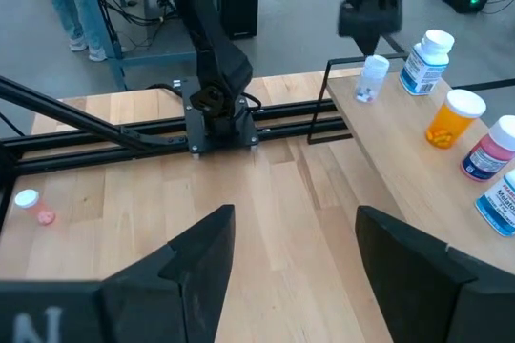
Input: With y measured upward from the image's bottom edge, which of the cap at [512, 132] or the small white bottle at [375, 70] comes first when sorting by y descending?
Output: The small white bottle
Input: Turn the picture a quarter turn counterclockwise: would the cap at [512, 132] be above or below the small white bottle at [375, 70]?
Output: Above
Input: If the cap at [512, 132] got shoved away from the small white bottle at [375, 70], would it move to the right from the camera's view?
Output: Yes
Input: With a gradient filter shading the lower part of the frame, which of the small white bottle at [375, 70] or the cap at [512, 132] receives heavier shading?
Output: The cap
